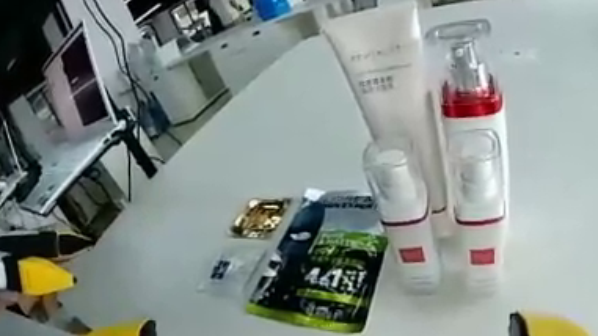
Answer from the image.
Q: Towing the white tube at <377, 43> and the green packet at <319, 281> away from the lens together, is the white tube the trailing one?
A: Yes
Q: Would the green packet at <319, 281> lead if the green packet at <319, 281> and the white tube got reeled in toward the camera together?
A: No
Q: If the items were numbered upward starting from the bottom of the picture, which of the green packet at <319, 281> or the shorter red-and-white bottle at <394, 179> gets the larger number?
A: The shorter red-and-white bottle
